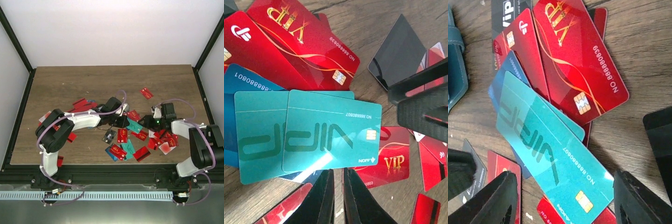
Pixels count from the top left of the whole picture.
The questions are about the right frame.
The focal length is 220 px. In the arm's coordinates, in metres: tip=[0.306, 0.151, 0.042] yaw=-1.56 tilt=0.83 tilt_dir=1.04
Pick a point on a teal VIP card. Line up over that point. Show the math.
Teal VIP card: pixel (552, 156)
Spot straight below the gripper: (599, 169)
Gap right in the image ≈ -0.036 m
Gap up in the image ≈ -0.001 m
Image right, in the arm's axes = (cos(yaw), sin(yaw)) = (cos(-1.56), sin(-1.56)) = (0.011, -1.000)
Image up, in the arm's axes = (-sin(yaw), cos(yaw)) = (1.000, 0.011)
Move = gap right × image right + gap up × image up = -0.036 × (0.011, -1.000) + (-0.001) × (1.000, 0.011) = (-0.001, 0.036) m
New position = tip + move = (0.306, 0.151) + (-0.001, 0.036) = (0.305, 0.187) m
Length of the move = √((-0.001)² + 0.036²) = 0.036 m
Lined up to begin with (within 0.02 m)? 0.036 ≥ 0.02, so no
